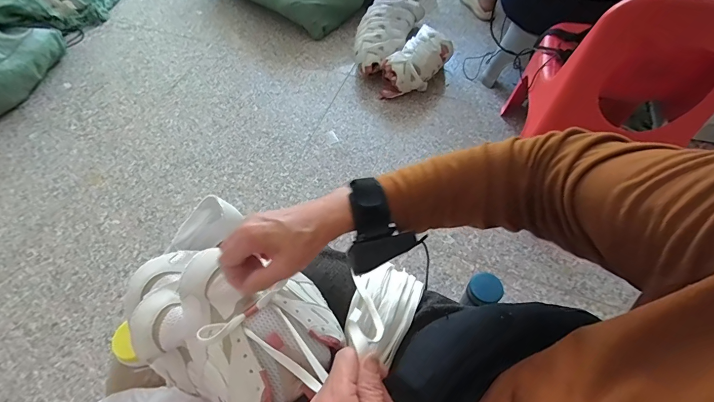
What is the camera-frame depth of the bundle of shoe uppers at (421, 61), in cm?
130.9
